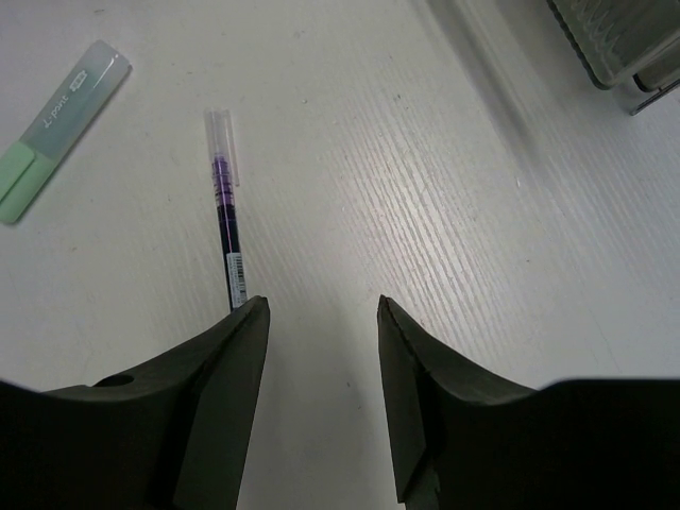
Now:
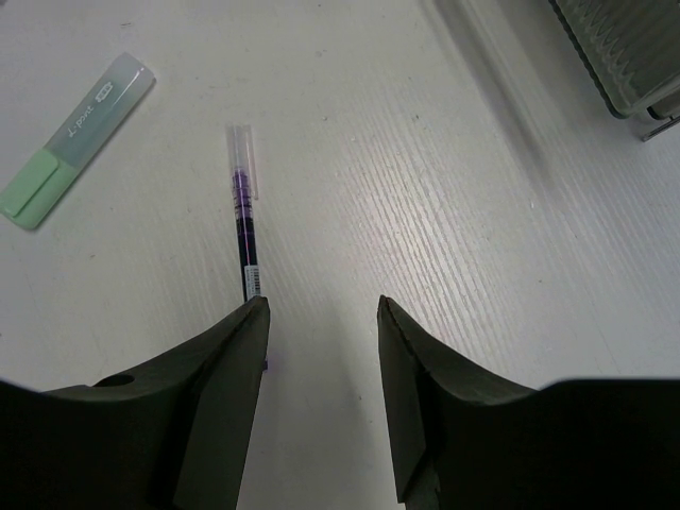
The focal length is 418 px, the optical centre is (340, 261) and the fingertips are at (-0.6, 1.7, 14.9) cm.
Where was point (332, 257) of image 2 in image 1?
[315, 243]
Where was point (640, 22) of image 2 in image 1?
out of view
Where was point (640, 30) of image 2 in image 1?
out of view
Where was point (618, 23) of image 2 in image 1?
out of view
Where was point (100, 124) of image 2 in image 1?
[76, 114]
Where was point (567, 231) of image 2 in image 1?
[555, 209]
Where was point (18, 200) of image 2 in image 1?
out of view
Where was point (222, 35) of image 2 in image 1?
[198, 19]
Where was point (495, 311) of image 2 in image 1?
[483, 293]
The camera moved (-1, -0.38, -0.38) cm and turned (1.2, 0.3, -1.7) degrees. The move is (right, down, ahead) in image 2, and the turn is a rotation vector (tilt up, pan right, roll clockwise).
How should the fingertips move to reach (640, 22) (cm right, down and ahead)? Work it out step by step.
In image 1: out of view, so can't triangulate
Depth by eye: about 18.4 cm
Right of the camera: about 13.4 cm
Down from the camera: about -10.6 cm
From the fingertips = (right, down, depth) - fingertips = (13.4, -10.6, 18.4) - (-0.6, 1.7, 14.9) = (14.0, -12.3, 3.5) cm
If I closed now, would that point be between the fingertips? no
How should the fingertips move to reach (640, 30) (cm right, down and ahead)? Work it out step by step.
In image 1: out of view, so can't triangulate
Depth by eye: about 18.5 cm
Right of the camera: about 13.5 cm
Down from the camera: about -10.4 cm
From the fingertips = (right, down, depth) - fingertips = (13.5, -10.4, 18.5) - (-0.6, 1.7, 14.9) = (14.1, -12.1, 3.6) cm
If I closed now, would that point be between the fingertips? no
